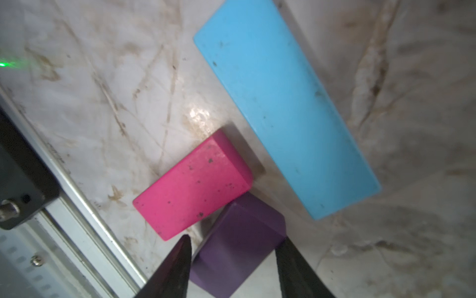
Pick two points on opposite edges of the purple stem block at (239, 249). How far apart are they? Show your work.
True size ≈ 3.0 cm
Edge pixels: (210, 229), (259, 263)
Apparent size = √((259 - 210)² + (263 - 229)²) = 60 px
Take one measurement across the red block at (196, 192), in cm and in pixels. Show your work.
True size ≈ 2.7 cm
Edge pixels: (175, 165), (212, 212)
Apparent size = √((212 - 175)² + (212 - 165)²) = 60 px
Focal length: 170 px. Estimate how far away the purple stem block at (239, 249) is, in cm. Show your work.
Distance from the camera = focal length · true size / apparent size = 170 · 3.0 / 60 = 8.5 cm
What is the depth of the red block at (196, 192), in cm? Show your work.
Distance from the camera = focal length · true size / apparent size = 170 · 2.7 / 60 = 7.7 cm
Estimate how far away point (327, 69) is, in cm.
6.8
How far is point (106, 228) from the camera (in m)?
0.121
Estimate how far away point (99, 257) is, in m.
0.132
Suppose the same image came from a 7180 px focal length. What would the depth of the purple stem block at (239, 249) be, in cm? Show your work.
Distance from the camera = focal length · true size / apparent size = 7180 · 3.0 / 60 = 359.0 cm
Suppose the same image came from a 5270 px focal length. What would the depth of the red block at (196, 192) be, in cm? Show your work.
Distance from the camera = focal length · true size / apparent size = 5270 · 2.7 / 60 = 237.2 cm
